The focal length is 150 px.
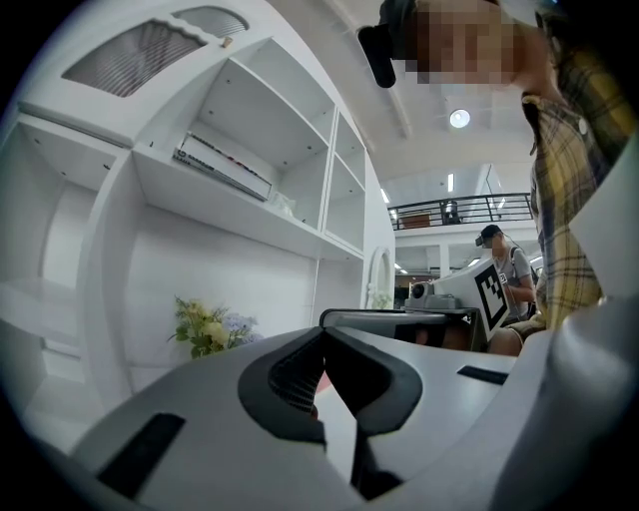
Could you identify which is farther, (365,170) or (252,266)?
(365,170)

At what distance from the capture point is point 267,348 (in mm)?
76

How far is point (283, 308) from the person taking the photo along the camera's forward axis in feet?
1.90

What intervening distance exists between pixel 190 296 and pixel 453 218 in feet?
15.73

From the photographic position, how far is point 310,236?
391 millimetres

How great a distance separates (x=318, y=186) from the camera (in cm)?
42.0

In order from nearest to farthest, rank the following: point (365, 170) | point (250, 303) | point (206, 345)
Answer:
point (206, 345) → point (250, 303) → point (365, 170)

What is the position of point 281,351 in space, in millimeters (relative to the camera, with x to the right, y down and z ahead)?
(-22, 54, 74)

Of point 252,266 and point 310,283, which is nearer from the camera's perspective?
point 252,266

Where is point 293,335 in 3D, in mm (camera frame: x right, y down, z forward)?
(-19, 55, 94)

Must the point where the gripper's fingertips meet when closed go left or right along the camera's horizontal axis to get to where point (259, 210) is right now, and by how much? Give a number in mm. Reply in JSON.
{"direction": "left", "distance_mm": 125}

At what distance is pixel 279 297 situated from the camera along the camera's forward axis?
1.858 ft

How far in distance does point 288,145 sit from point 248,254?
0.39 m

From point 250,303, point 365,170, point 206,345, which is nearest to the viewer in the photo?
point 206,345

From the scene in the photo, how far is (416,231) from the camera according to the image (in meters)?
3.42

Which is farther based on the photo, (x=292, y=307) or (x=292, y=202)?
(x=292, y=307)

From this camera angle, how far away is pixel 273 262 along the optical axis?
0.55 m

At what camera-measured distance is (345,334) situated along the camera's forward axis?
3.63 inches

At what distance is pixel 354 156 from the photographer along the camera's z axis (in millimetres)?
739

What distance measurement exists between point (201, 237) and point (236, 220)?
141mm

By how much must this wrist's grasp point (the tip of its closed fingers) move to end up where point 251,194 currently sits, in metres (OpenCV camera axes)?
(-0.130, -0.159, 0.129)

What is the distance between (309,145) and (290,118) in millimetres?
111

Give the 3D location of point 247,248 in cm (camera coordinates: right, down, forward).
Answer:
(-24.5, -2.2, 47.0)

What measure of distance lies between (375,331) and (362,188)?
2.168ft

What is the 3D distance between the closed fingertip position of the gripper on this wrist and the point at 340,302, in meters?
0.57

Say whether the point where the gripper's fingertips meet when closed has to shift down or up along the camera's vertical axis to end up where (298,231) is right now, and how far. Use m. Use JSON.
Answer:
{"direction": "up", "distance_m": 0.111}

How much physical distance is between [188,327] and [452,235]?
14.506 ft
